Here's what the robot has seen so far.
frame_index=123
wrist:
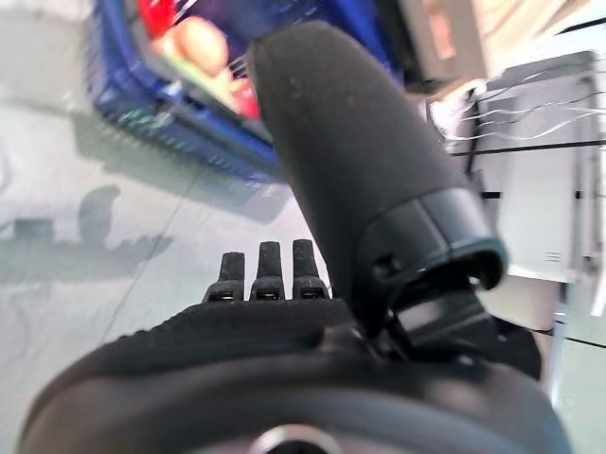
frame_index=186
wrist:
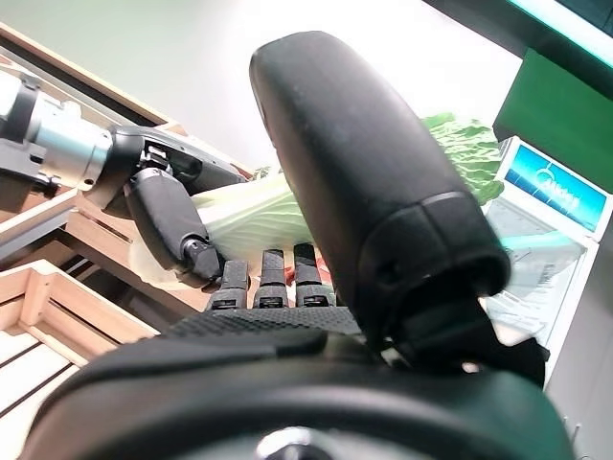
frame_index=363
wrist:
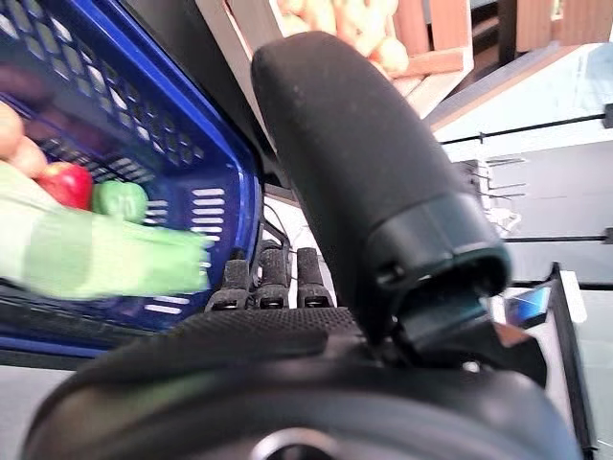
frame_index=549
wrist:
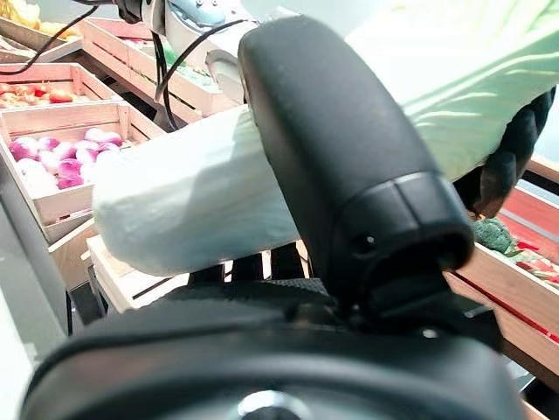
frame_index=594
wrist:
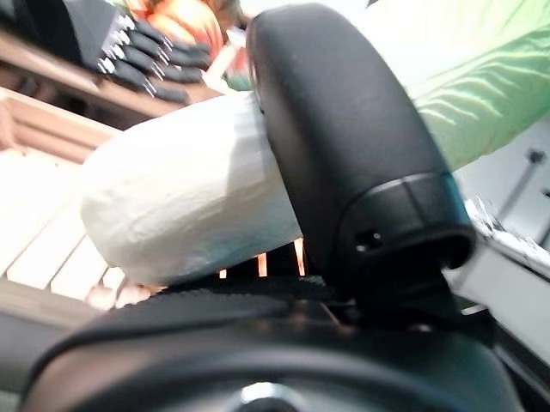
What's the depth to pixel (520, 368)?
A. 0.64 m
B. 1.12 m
B
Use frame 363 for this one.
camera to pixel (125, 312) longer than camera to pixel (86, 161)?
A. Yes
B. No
B
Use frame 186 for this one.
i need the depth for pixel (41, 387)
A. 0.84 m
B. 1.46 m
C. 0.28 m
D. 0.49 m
D
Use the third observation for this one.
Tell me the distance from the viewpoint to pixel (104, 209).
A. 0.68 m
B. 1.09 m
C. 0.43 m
C
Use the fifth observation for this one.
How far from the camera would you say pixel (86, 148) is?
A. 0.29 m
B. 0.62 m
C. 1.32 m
B
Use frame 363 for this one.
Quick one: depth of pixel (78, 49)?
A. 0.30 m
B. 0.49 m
A
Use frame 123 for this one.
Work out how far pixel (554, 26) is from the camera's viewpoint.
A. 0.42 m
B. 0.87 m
A
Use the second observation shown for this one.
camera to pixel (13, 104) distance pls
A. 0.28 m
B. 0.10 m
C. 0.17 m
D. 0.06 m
C
